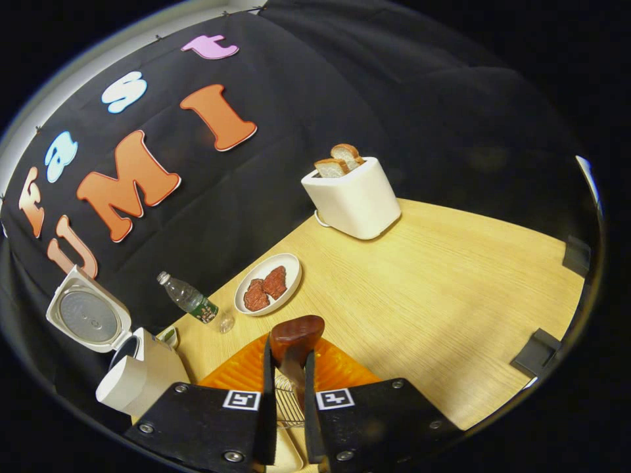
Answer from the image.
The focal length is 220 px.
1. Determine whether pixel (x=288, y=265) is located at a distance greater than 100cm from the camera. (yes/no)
no
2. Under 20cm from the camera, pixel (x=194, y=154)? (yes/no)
no
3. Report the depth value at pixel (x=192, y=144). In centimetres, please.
55.4cm
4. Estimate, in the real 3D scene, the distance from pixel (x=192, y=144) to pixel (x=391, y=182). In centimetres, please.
82.0cm
